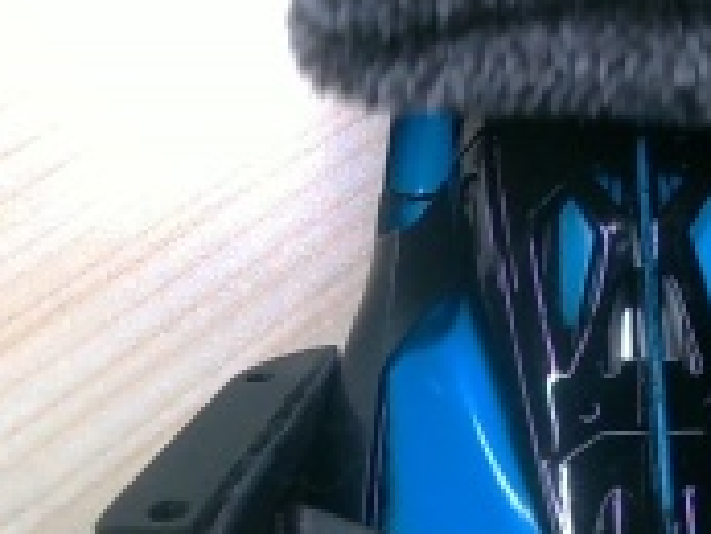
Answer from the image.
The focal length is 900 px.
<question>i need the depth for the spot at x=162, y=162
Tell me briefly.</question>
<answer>Looks like 16.1 centimetres.</answer>
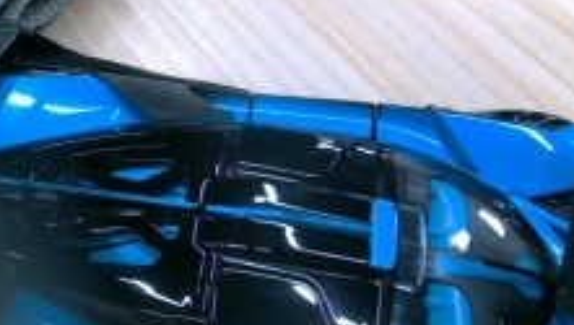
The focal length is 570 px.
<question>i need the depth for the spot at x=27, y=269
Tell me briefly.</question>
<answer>Looks like 9.2 centimetres.</answer>
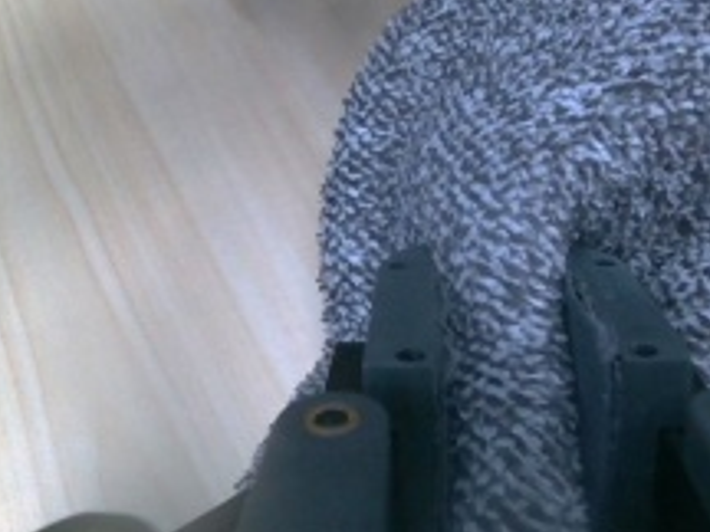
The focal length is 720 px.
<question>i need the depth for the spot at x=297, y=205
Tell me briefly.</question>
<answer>Looks like 16.6 centimetres.</answer>
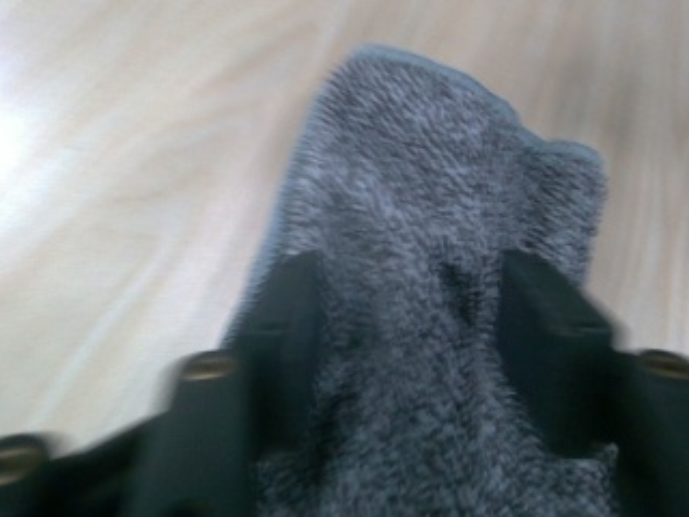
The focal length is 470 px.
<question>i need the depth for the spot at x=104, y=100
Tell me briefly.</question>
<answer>Looks like 18.2 centimetres.</answer>
